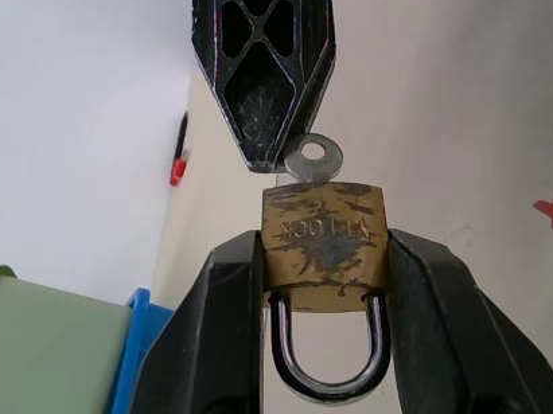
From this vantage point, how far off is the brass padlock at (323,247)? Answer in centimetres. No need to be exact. 9 cm
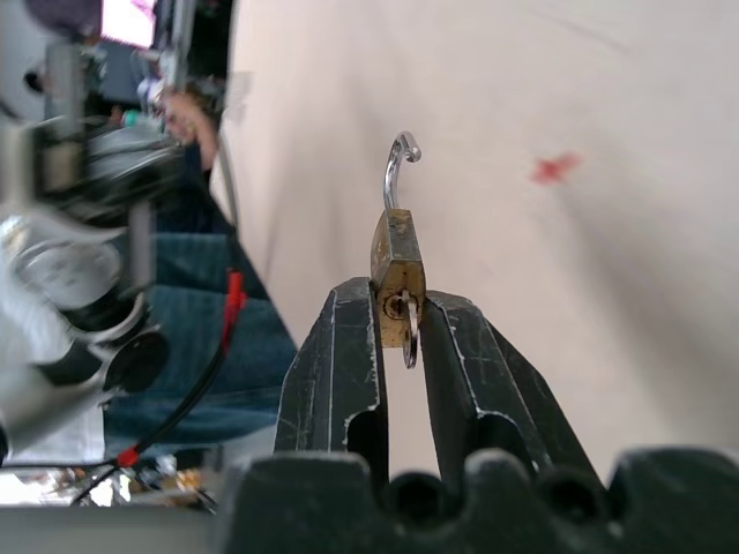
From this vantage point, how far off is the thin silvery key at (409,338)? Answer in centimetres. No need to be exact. 9 cm
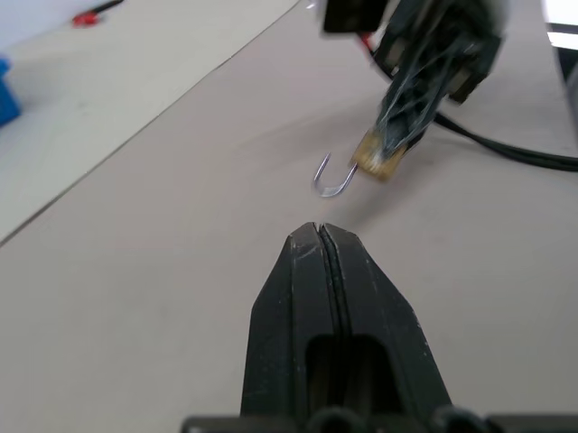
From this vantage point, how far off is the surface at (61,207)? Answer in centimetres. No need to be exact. 27 cm
